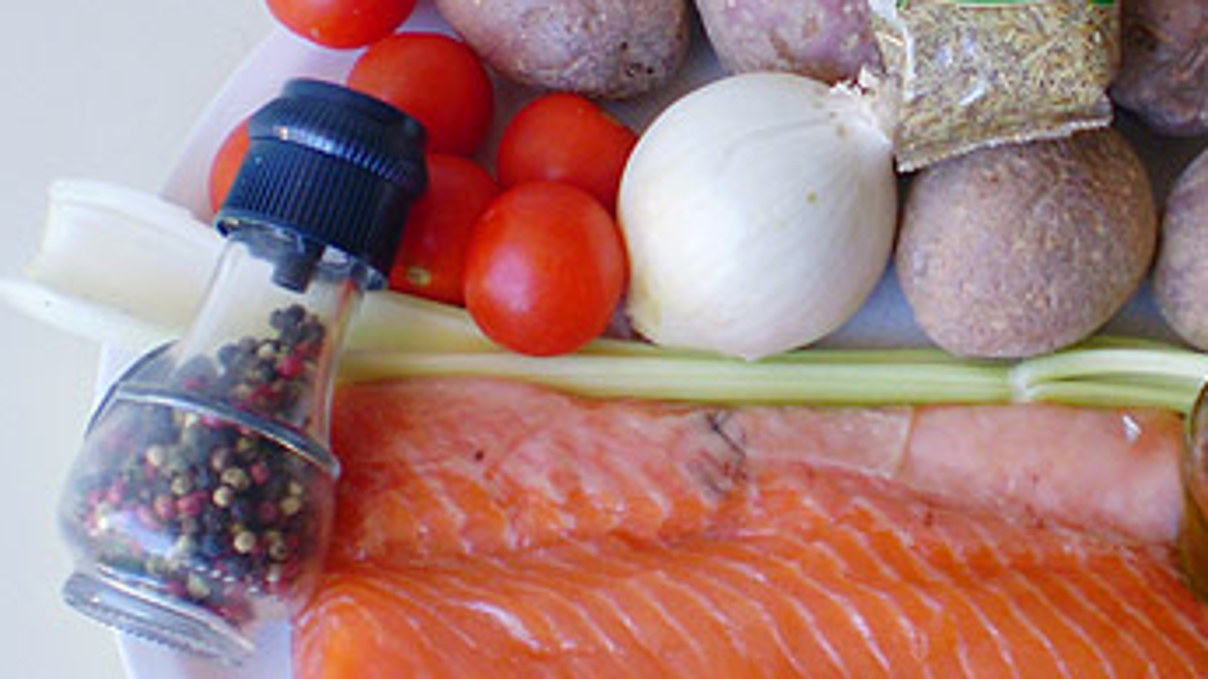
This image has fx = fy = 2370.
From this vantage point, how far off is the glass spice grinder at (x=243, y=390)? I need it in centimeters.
51.4cm
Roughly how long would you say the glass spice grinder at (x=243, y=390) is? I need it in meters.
0.126m
